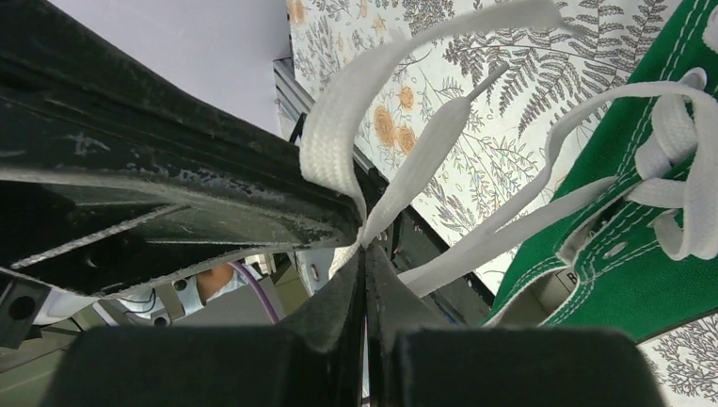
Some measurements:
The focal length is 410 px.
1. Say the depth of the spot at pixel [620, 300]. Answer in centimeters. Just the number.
15.6
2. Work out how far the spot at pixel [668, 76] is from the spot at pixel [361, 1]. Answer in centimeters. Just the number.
28.8
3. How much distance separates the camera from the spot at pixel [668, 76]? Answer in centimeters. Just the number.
11.9
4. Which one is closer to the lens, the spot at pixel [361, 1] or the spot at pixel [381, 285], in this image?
spot at pixel [381, 285]
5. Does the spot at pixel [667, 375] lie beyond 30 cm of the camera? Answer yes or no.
No
